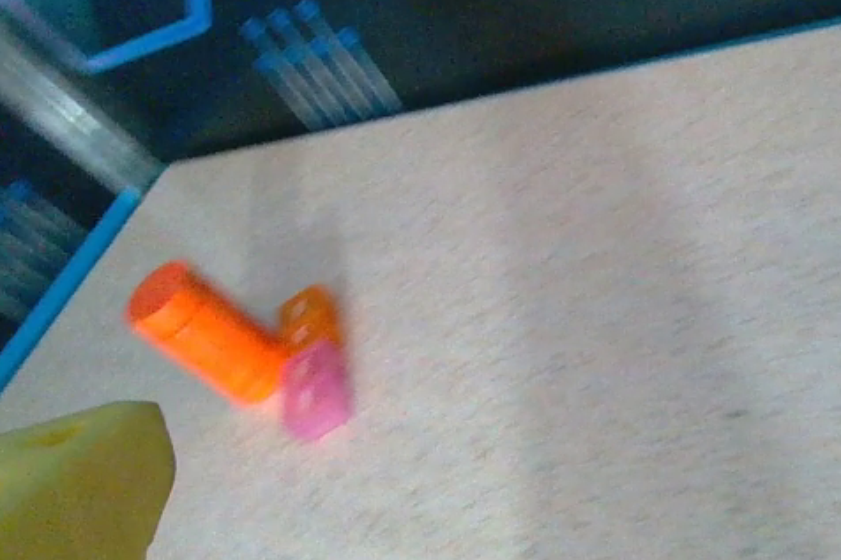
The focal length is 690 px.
**Imagine wiping the image blank with a sideways stroke beginning at the right border. Does the bottle @ [207, 331] vanish ahead of the centre point?**
No

**Should someone push the bottle @ [207, 331] leftward, as the camera sees it, to bring it within the gripper's reach?**
No

